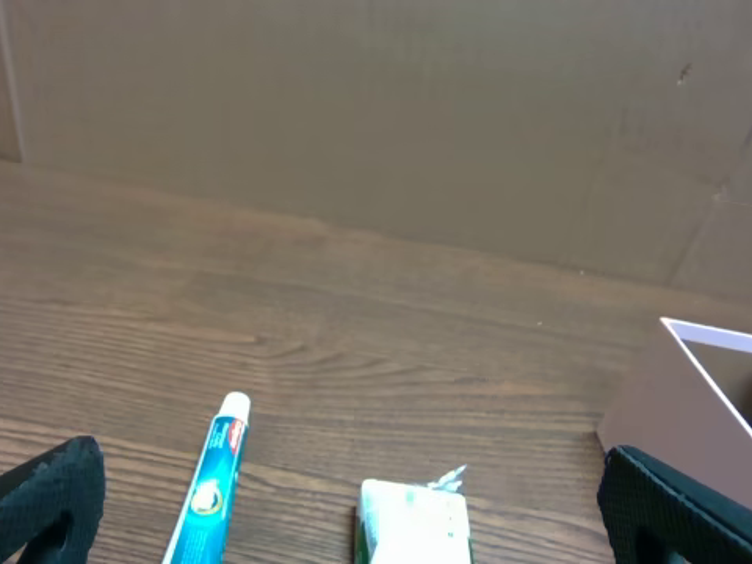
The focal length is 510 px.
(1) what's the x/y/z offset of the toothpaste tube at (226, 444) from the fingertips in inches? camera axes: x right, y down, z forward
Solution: (-2.8, 2.2, 7.3)
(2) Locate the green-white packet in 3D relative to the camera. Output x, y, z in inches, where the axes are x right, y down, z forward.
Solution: (1.1, 4.7, 9.7)
